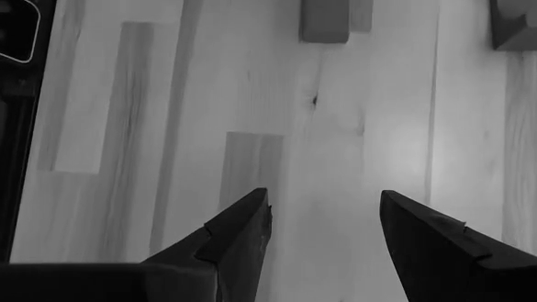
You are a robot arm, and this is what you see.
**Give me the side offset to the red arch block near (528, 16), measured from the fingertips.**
That's 115 millimetres right.

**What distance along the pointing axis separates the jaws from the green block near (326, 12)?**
111 millimetres forward.

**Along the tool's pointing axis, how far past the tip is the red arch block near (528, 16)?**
I'd say 82 millimetres.

